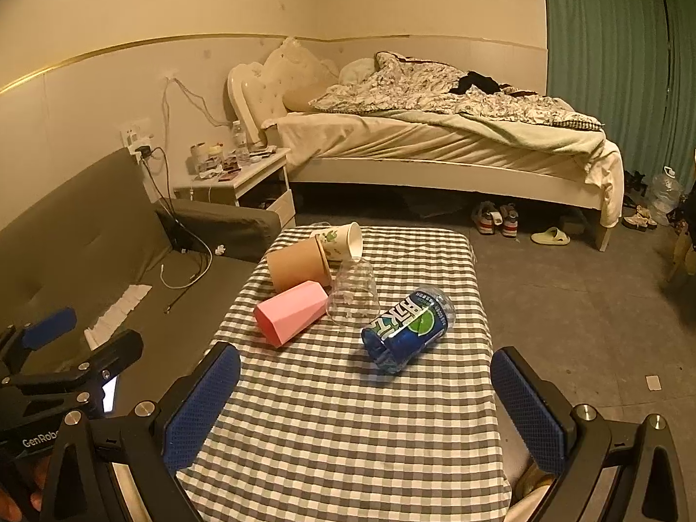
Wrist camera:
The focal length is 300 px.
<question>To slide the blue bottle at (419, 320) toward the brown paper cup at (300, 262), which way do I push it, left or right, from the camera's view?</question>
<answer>left</answer>
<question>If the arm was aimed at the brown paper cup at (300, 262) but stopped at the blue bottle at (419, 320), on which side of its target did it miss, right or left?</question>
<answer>right</answer>
